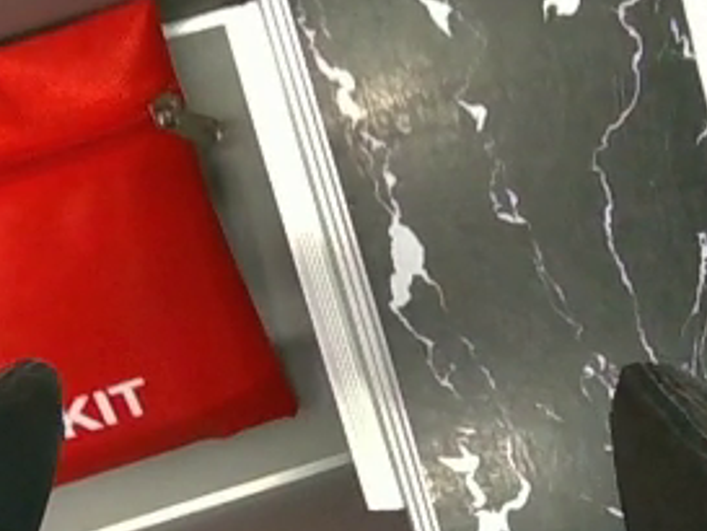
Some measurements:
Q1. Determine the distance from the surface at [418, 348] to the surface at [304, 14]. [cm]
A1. 11.3 centimeters

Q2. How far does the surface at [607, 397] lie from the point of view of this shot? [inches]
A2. 13.4 inches

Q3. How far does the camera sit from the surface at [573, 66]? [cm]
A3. 32.9 centimeters

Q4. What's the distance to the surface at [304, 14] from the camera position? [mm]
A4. 322 millimeters

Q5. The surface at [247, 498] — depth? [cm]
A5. 33.6 centimeters

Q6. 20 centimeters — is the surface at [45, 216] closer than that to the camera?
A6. no

